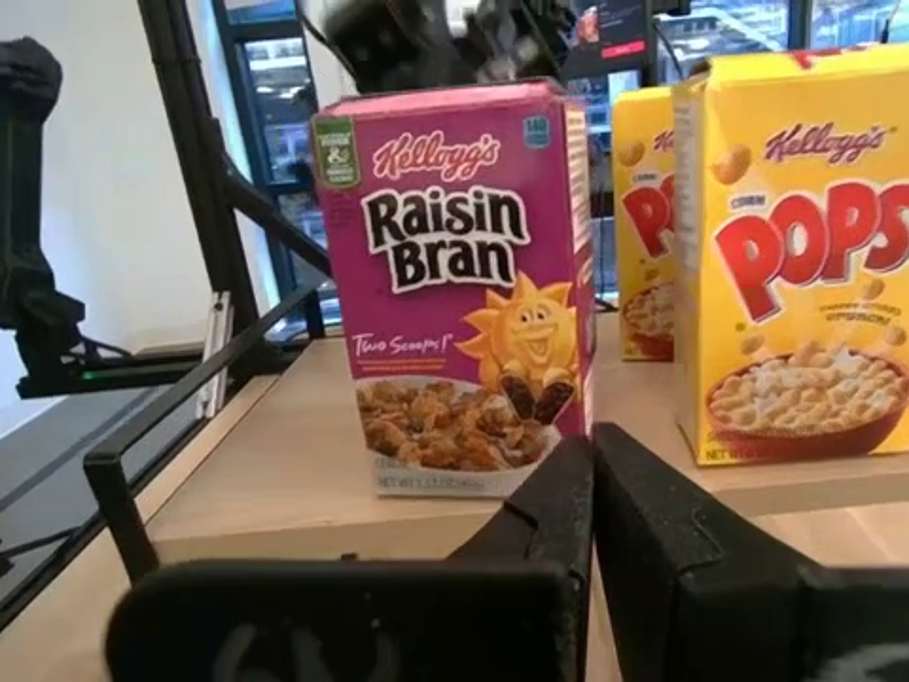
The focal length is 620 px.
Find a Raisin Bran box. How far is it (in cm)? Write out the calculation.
Location: (457, 285)
Opposite edges: (444, 89), (479, 496)
Size in pixels = √((479 − 444)² + (496 − 89)²) = 409 px
Physical size ≈ 12.4 cm
Depth = focal length × physical size / size in pixels = 620 × 12.4 / 409 = 18.8 cm
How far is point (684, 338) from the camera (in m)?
0.21
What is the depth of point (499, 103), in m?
0.16
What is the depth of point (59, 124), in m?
2.77
